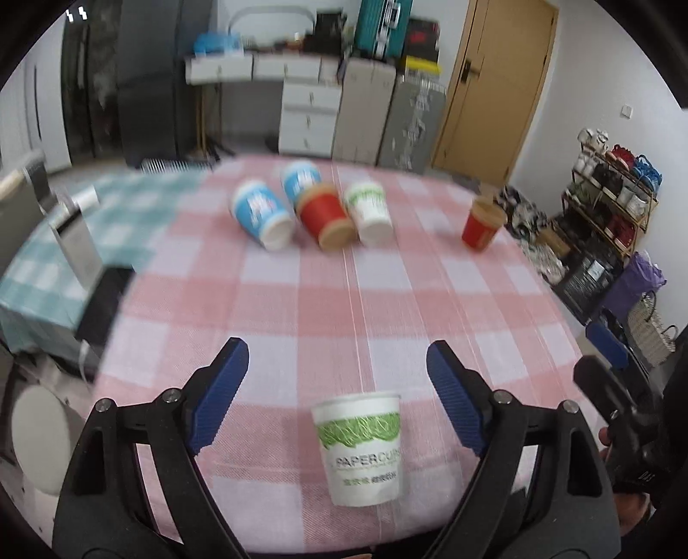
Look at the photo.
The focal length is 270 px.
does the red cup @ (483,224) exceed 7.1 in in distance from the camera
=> yes
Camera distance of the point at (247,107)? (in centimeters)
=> About 168.7 cm.
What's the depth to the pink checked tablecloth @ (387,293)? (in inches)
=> Looks like 13.4 in.
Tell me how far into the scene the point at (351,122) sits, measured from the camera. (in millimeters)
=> I'd estimate 1459 mm.
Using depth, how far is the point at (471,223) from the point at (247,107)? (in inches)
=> Straight line: 78.0 in.
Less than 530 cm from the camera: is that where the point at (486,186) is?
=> yes
